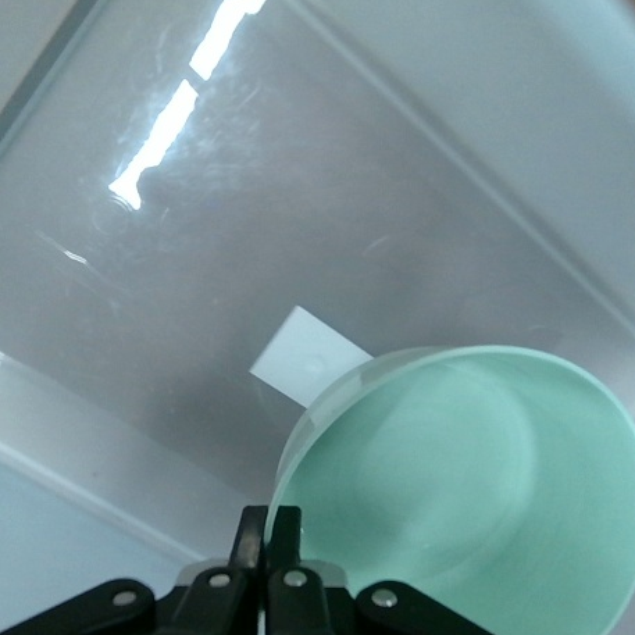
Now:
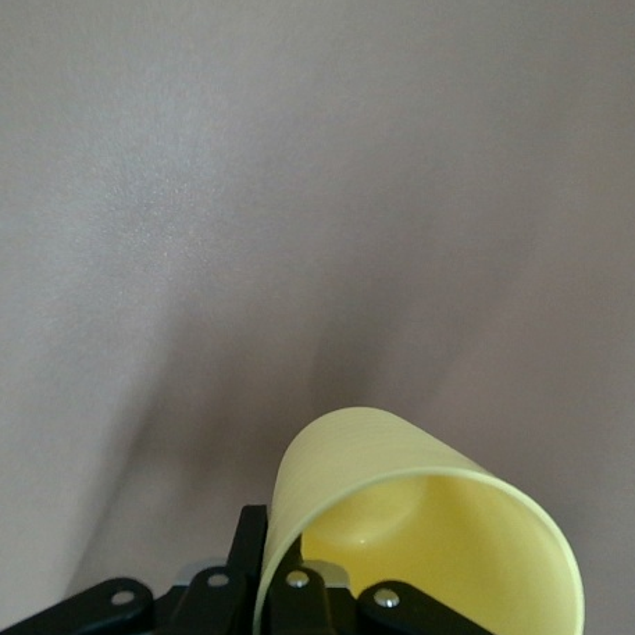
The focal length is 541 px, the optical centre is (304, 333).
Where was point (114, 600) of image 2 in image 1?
on the gripper
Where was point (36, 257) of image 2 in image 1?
out of view
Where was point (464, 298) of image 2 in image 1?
out of view
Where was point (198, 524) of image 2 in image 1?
out of view
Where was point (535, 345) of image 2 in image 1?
out of view
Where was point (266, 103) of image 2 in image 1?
out of view
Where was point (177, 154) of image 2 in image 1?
out of view
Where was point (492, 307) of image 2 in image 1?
out of view
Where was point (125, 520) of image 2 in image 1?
out of view
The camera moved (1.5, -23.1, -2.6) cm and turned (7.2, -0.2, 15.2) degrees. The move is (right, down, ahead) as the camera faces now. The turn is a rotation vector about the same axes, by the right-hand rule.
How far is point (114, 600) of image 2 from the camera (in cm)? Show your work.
In image 1: it moves with the camera, so can't triangulate
Depth ~ 10.7 cm
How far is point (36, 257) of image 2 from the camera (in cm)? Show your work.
In image 1: out of view, so can't triangulate
Depth ~ 19.7 cm
